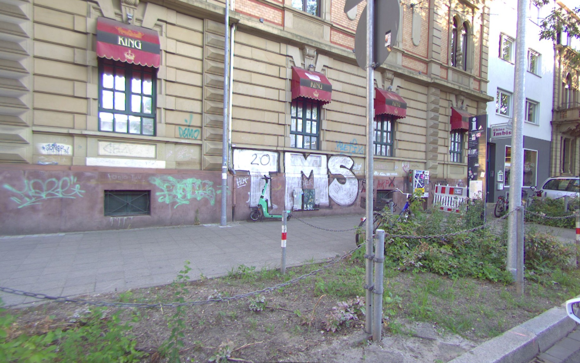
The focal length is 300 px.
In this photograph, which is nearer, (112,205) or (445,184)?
(112,205)

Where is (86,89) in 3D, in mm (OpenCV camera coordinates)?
(-4260, -1864, 6158)

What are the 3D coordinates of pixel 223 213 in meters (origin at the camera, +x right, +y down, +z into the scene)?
(-1.75, 0.73, 7.63)

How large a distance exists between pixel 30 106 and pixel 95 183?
1774 mm

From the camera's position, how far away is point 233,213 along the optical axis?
7818 millimetres

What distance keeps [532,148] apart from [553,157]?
2669 millimetres

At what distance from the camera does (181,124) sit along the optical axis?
285 inches

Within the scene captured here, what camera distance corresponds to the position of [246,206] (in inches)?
319

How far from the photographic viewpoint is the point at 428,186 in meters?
12.3

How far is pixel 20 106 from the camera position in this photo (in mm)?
5586

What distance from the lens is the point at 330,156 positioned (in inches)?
382

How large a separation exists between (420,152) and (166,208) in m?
9.85

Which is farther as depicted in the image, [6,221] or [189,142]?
[189,142]

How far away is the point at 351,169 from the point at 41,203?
826cm

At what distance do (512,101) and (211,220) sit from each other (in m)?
6.40

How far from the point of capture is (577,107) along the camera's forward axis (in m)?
18.7

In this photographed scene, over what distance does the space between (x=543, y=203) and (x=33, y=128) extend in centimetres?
1543

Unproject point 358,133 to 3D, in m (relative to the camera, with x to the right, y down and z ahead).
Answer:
(2.30, -1.67, 10.35)

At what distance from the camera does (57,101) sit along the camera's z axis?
5.92m

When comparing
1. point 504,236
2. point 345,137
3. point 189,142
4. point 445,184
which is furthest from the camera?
point 445,184

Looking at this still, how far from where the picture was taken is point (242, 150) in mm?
8111

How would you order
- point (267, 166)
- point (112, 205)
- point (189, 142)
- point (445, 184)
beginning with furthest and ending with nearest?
point (445, 184)
point (267, 166)
point (189, 142)
point (112, 205)

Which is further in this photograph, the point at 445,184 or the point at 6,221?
the point at 445,184
